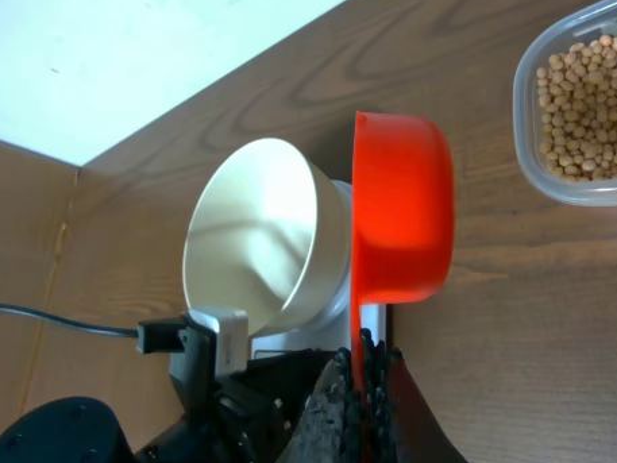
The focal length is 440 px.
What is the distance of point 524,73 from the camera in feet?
0.825

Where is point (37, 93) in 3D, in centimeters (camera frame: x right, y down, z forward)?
(-44.9, -22.9, 77.3)

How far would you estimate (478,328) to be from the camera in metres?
0.306

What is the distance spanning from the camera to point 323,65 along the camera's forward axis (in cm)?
50.9

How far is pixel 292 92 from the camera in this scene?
21.25 inches

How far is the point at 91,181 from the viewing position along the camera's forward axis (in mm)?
967

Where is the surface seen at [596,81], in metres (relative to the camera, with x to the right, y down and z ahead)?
(0.166, -0.087, 0.237)

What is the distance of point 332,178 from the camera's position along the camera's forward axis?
45.2 cm

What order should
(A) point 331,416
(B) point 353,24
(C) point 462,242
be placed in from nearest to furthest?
(A) point 331,416
(C) point 462,242
(B) point 353,24

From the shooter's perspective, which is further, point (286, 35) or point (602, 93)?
point (286, 35)

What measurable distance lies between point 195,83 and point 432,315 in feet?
1.767

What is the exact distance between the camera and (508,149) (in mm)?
323

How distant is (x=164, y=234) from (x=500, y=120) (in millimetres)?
511

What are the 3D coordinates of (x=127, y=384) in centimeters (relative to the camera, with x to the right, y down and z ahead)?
(-25.3, 21.5, 64.2)

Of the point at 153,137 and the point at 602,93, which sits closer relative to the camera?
the point at 602,93

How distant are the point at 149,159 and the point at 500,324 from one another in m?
0.668

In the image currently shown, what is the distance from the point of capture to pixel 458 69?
37.4 cm

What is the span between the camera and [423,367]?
32.8 cm

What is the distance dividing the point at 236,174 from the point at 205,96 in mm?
343

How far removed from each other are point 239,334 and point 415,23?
33.6 centimetres

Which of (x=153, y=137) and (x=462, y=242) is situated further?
(x=153, y=137)

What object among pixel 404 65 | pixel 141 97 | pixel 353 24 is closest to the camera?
pixel 404 65

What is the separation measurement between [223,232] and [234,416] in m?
0.186
